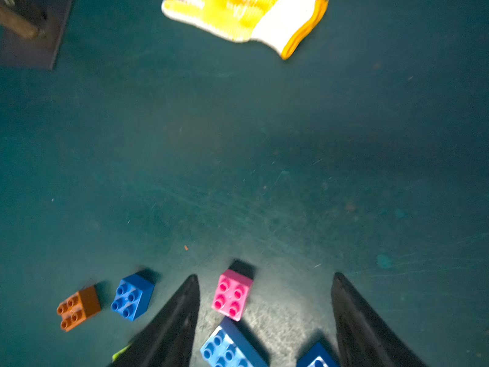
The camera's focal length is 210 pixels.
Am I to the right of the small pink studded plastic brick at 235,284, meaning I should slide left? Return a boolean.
True
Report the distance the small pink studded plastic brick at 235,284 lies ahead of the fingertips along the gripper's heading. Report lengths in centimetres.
About 8.1 cm.
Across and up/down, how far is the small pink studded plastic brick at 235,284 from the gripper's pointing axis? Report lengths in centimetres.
3.0 cm left, 9.6 cm down.
